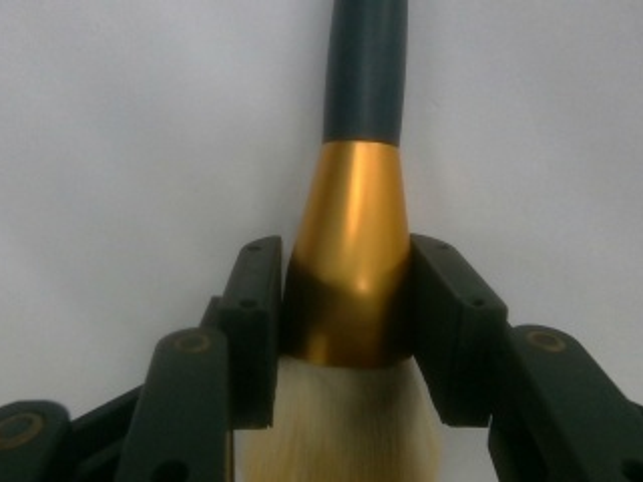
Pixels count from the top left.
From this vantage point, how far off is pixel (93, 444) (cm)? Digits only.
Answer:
5.9
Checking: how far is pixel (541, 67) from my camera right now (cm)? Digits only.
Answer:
11.2
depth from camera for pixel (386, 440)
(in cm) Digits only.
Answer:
8.0
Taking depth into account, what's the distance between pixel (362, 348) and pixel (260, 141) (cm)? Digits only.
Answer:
6.2
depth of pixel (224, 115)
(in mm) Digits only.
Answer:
113
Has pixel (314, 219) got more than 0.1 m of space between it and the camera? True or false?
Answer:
False.
